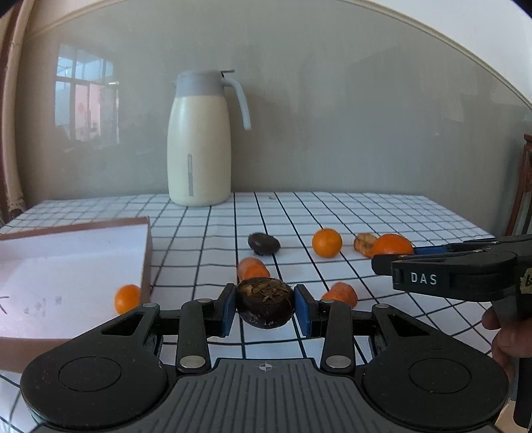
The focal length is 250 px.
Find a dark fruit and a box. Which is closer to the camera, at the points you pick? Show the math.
Dark fruit: at (265, 301), depth ≈ 13.3 cm
Box: at (62, 277), depth ≈ 22.6 cm
Comparison: 13.3 < 22.6
Answer: dark fruit
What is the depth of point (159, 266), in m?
0.282
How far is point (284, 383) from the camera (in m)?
0.053
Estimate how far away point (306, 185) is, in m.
0.608
